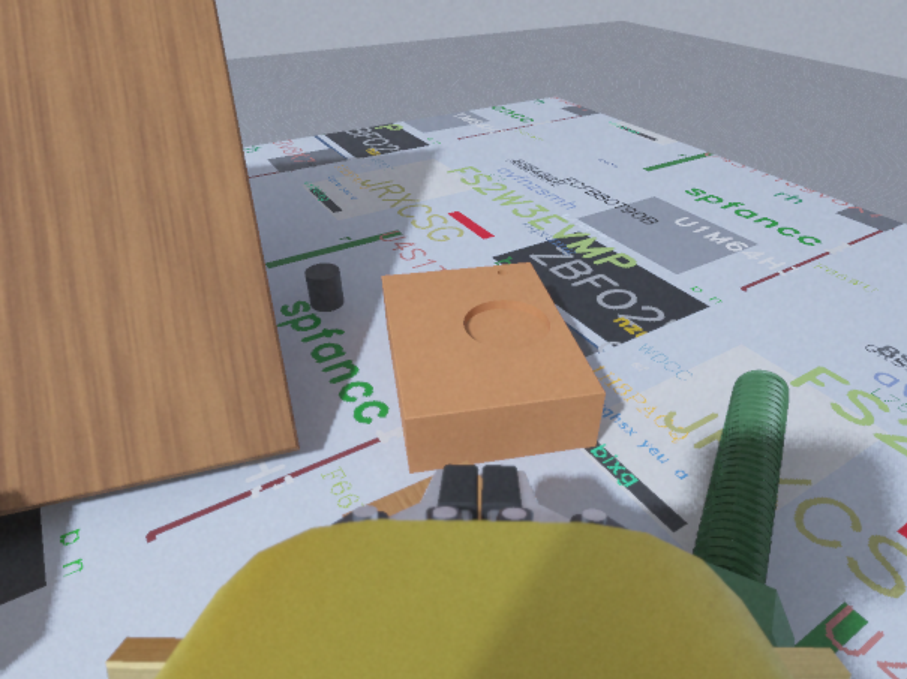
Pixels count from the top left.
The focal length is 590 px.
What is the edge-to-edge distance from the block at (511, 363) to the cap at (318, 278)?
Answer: About 2.8 cm
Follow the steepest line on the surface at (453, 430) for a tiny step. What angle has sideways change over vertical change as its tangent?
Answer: About 0 deg
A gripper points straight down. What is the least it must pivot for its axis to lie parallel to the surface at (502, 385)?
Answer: About 90 deg
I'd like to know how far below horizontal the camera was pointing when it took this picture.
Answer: About 36 deg
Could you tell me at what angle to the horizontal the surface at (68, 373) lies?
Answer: About 41 deg
